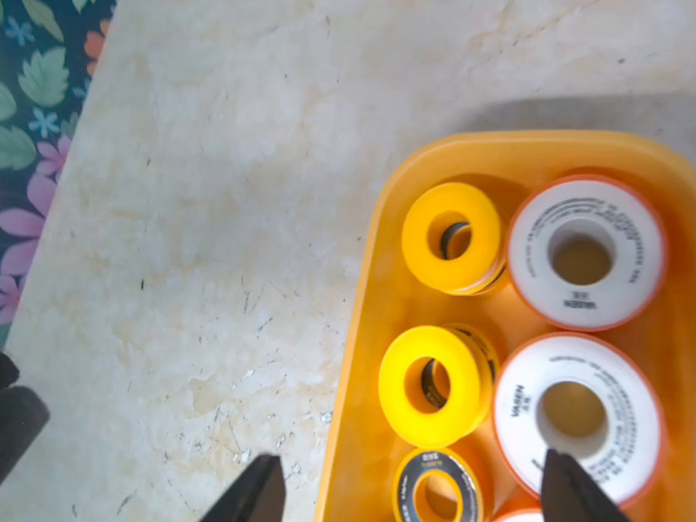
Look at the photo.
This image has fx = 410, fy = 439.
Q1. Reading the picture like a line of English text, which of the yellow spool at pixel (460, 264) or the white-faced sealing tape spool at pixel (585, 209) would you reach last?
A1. the white-faced sealing tape spool

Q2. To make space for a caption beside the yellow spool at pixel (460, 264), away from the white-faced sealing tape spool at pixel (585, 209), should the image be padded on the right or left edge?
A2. left

